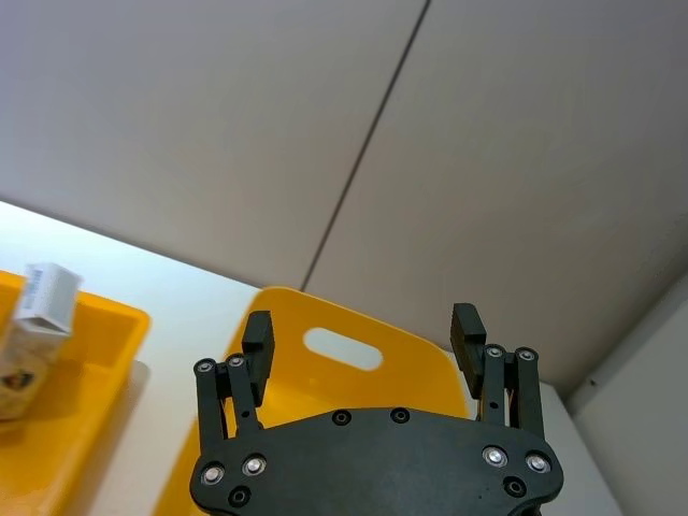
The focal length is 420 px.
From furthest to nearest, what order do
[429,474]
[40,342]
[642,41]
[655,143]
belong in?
[655,143] > [642,41] > [40,342] > [429,474]

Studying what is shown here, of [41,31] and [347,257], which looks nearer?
[41,31]

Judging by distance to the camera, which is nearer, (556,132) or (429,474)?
(429,474)

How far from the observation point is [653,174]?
475 millimetres

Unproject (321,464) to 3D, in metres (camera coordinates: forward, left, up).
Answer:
(0.104, 0.006, -0.051)

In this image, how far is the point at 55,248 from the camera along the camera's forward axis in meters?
0.455

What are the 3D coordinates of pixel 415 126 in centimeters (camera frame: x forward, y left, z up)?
(46.3, -7.6, 14.4)

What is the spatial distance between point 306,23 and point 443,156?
20.0 cm

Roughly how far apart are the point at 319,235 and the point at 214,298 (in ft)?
0.494

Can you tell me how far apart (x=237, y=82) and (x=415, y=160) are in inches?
8.32

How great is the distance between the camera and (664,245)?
534mm

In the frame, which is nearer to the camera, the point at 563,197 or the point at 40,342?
the point at 40,342

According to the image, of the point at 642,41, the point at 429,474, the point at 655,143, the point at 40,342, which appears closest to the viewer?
the point at 429,474

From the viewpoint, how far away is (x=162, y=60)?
427 mm

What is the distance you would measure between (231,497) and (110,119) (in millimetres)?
474

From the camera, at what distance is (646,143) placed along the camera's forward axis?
1.493ft

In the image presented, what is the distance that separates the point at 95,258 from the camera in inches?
18.46

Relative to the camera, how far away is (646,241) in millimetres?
527

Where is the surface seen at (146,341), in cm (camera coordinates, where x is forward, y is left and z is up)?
(42.0, 19.9, -8.4)

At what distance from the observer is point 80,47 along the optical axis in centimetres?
41.9

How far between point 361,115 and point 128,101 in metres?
0.250

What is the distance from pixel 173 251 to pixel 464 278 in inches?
15.32

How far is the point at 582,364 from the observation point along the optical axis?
0.665 meters
